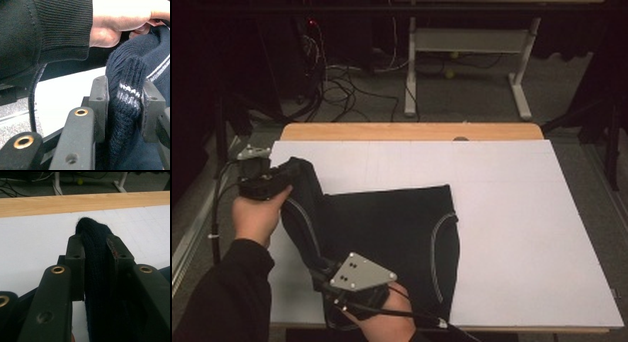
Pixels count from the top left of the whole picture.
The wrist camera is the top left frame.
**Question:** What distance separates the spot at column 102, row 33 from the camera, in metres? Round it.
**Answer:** 0.18 metres

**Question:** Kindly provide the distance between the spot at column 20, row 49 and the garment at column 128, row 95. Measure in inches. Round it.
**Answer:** 4 inches

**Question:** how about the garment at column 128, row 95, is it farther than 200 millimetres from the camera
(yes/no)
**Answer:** no

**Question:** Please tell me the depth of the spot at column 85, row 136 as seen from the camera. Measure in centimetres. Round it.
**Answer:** 6 centimetres

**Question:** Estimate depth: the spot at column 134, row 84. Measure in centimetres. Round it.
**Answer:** 9 centimetres

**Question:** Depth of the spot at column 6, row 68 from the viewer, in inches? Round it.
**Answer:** 6 inches

